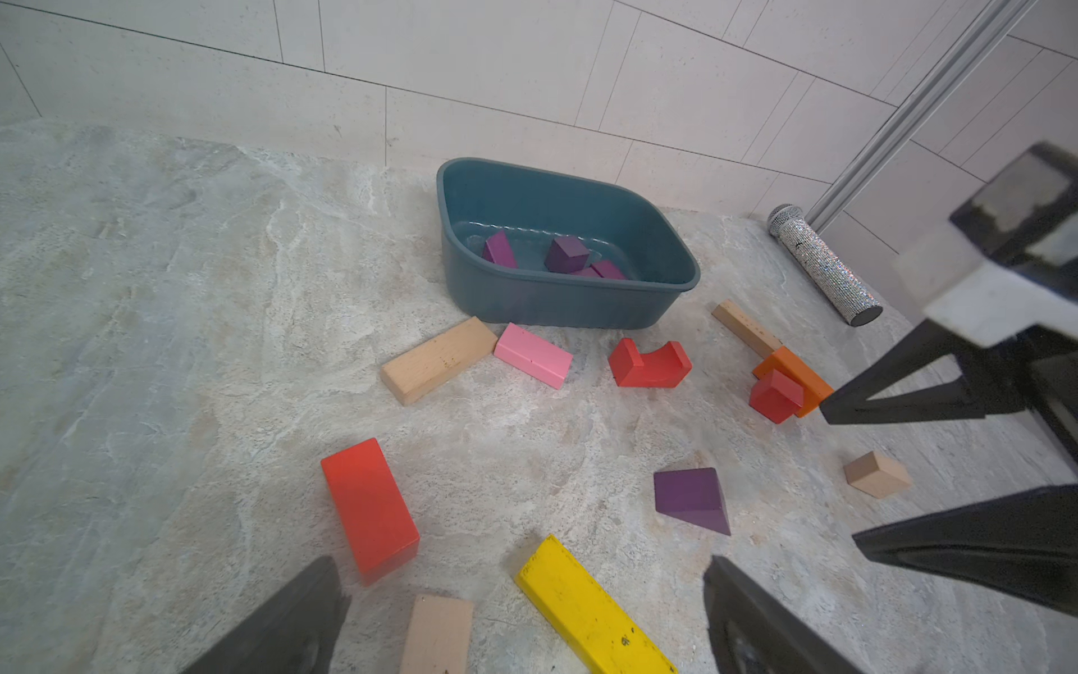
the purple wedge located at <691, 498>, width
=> Approximately 4.6 centimetres
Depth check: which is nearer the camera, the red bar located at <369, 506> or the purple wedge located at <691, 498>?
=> The red bar
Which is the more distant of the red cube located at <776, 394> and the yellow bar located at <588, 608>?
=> The red cube
